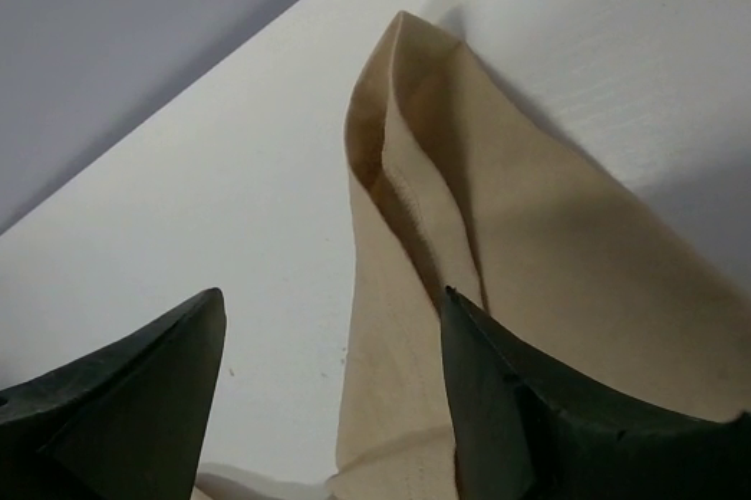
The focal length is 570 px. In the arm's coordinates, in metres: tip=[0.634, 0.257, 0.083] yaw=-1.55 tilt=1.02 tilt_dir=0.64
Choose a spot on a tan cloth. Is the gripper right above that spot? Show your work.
Tan cloth: at (471, 201)
Spot straight below the gripper: (446, 278)
Gap right in the picture ≈ 0.009 m
Gap up in the picture ≈ 0.026 m
Picture right, in the arm's axes = (cos(yaw), sin(yaw)) = (cos(-1.55), sin(-1.55)) = (0.021, -1.000)
Picture up, in the arm's axes = (-sin(yaw), cos(yaw)) = (1.000, 0.021)
Move = gap right · picture right + gap up · picture up = 0.009 · (0.021, -1.000) + 0.026 · (1.000, 0.021) = (0.026, -0.008) m
Target = tip + move = (0.634, 0.257) + (0.026, -0.008) = (0.660, 0.249) m
Distance to move = √(0.026² + (-0.008)²) = 0.027 m
Lined up (within 0.02 m)? 0.027 ≥ 0.02, so no
